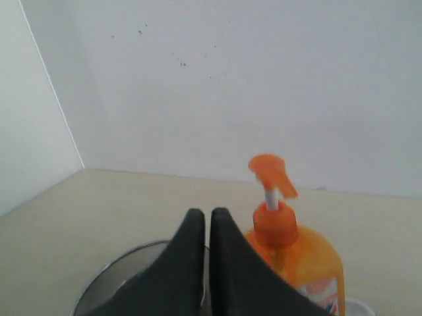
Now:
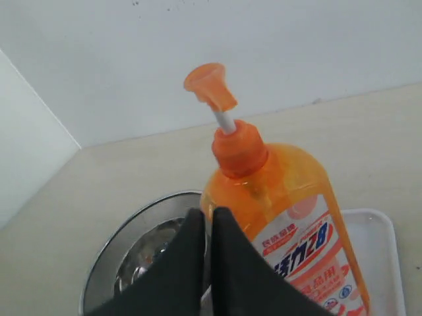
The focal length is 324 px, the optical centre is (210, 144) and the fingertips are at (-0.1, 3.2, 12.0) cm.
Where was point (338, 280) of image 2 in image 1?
out of view
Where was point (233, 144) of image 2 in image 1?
[272, 220]
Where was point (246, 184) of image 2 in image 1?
[274, 255]
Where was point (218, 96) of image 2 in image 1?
[281, 185]
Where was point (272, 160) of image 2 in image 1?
[300, 242]
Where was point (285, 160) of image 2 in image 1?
[311, 245]
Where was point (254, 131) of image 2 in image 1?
[292, 215]
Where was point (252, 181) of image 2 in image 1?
[280, 254]
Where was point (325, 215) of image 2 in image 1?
[333, 297]
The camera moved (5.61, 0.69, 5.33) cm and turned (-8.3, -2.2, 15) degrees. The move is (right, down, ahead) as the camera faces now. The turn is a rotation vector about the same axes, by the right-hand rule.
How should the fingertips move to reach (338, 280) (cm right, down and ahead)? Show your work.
Match in image 1: out of view, so can't triangulate
Depth by eye ≈ 27.3 cm
Right of the camera ≈ 10.7 cm
Down from the camera ≈ 11.3 cm
Offset = (right, down, depth) - fingertips = (10.7, 11.3, 27.3) - (-0.1, 3.2, 12.0) = (10.8, 8.1, 15.3) cm
Between the fingers? no
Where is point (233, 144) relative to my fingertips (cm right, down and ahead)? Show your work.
Match in image 1: (272, 220)
Lens distortion: small
Without the rotation = (272, 220) rotated by (8.3, 2.2, -15) degrees = (295, 153)
Shift in x = 295 - 233 = 62 px
Pixels from centre = 295 - 210 = 85 px
Depth = (focal length × move right - pixels from centre × move ahead) / shift = (324 × 5.61 - 85 × 5.33) / 62 = (1817.64 - 453.05) / 62 = 1364.59 / 62 = 22.0 cm
Right of the camera = (x - centre x) × depth / focal length = (233 - 210) × 22.0 / 324 = 1.6 cm
Down from the camera = (y - centre y) × depth / focal length = (144 - 144) × 22.0 / 324 = 0.0 cm
Offset = (right, down, depth) - fingertips = (1.6, 0.0, 22.0) - (-0.1, 3.2, 12.0) = (1.7, -3.2, 10.0) cm
Between the fingers? no
